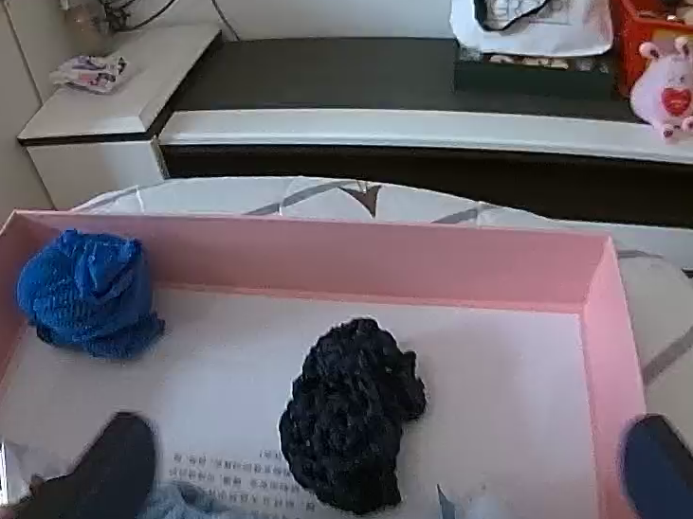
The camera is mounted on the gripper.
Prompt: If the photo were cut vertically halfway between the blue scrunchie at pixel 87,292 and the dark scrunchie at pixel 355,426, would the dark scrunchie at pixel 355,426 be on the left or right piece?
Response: right

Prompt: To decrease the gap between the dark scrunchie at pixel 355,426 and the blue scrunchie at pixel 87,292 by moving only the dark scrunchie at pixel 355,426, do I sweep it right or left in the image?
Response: left

